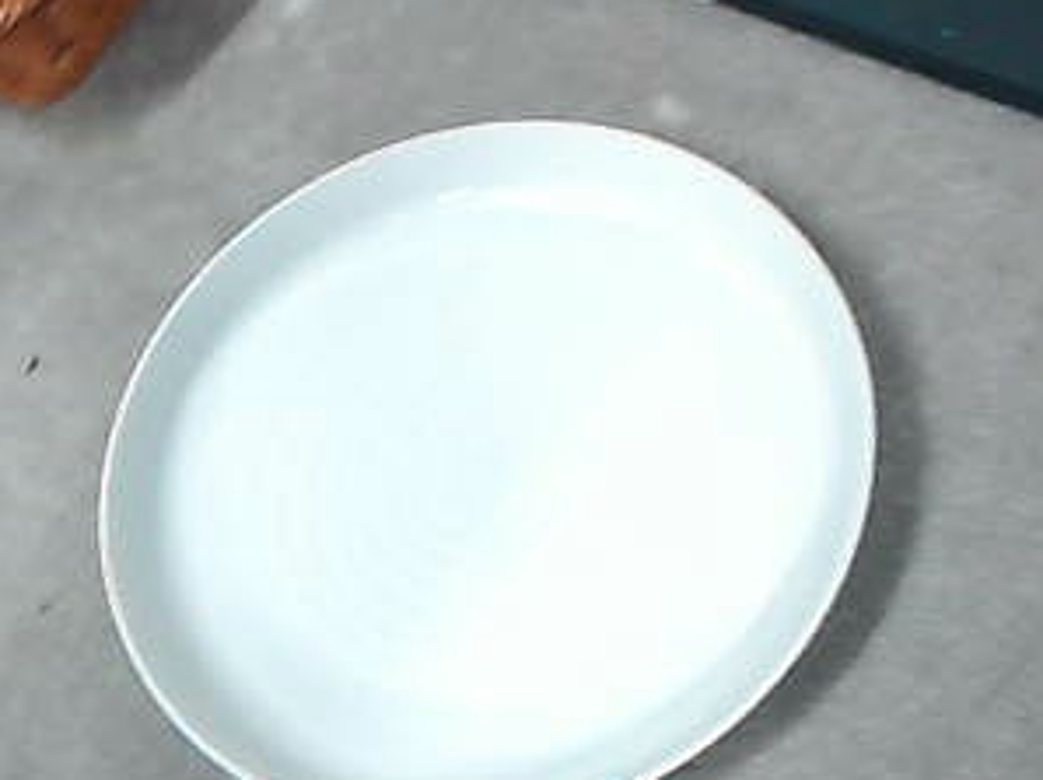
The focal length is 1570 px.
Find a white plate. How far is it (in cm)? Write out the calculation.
Pixel: (491, 456)
Edge pixels: (106, 477), (869, 477)
Size in pixels = 869 - 106 = 763 px
Physical size ~ 18.3 cm
Depth = focal length * physical size / size in pixels = 1570 * 18.3 / 763 = 37.7 cm
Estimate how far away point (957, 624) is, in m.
0.332
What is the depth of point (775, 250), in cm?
36.7
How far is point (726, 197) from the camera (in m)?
0.375
